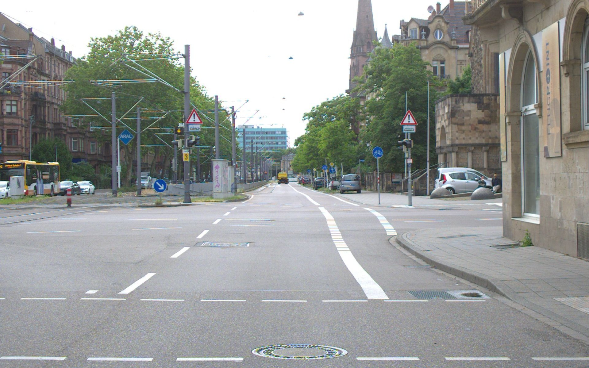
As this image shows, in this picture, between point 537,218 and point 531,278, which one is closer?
point 531,278

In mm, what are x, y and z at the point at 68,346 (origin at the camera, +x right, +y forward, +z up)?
(-1883, 8835, -1392)

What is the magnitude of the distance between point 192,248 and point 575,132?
8219 mm

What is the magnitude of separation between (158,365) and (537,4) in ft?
43.6

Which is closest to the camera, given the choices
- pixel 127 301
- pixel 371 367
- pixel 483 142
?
pixel 371 367

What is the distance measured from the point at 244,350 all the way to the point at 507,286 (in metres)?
5.61

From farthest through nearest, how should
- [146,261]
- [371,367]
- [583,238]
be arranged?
[146,261]
[583,238]
[371,367]

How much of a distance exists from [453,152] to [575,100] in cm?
6083

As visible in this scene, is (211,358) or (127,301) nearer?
(211,358)

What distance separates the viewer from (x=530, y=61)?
2055 cm

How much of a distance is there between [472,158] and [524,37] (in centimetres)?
5238

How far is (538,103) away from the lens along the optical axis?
20.9m

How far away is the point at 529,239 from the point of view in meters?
20.2

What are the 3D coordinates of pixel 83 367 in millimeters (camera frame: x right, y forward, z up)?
(-1573, 7921, -1403)

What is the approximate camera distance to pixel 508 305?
39.4 feet

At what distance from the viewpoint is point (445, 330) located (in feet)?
32.7

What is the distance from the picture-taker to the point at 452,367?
8056 mm

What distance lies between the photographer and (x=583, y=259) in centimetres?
1644

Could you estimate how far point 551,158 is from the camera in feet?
60.8

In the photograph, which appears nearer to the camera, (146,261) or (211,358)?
(211,358)

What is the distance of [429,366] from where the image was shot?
8103 millimetres

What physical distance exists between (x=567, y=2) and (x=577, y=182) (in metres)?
2.97

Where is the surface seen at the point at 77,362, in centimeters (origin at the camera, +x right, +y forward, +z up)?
(-166, 811, -139)
